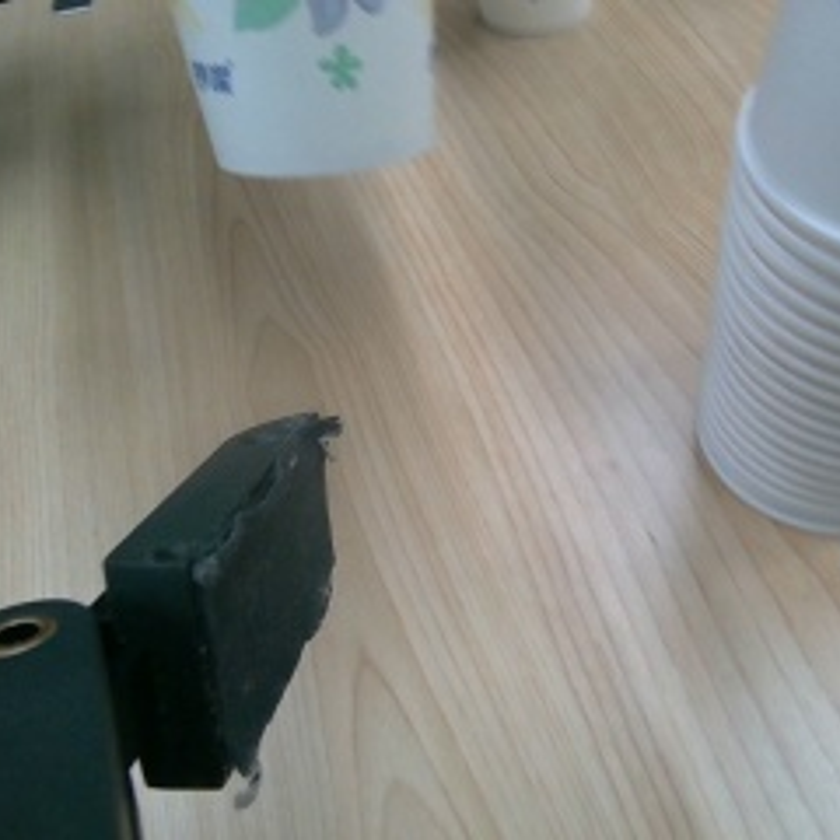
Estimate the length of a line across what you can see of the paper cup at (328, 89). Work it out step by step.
Physical span ≈ 5.0 cm
Edges: (197, 89), (432, 89)
Apparent span = 432 - 197 = 235 px
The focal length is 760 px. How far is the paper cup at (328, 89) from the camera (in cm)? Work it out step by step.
Depth = focal length × physical span / apparent span = 760 × 5.0 / 235 = 16.2 cm
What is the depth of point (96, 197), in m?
0.310
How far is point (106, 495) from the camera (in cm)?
22.6
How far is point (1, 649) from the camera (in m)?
0.063
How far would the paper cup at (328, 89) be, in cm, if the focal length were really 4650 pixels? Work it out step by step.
Depth = focal length × physical span / apparent span = 4650 × 5.0 / 235 = 98.9 cm
